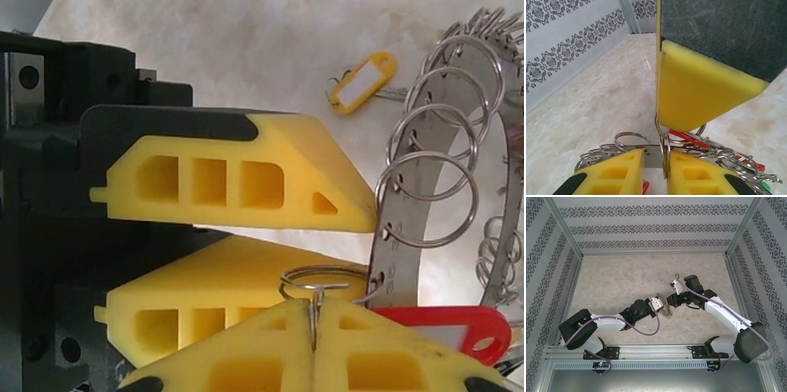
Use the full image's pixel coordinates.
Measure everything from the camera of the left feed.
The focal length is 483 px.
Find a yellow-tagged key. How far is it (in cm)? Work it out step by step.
Position in the image: (362, 79)
Endpoints: (333, 106), (394, 56)
Size in the image = sqrt((394 - 333)^2 + (106 - 56)^2) = 79 px
True size: about 4.8 cm
Depth = focal length * true size / size in the image = 483 * 4.8 / 79 = 29.3 cm
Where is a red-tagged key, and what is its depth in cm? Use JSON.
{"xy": [447, 328], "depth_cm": 11.3}
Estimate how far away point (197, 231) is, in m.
0.170
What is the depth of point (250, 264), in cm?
13.1
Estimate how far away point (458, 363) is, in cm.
6.7
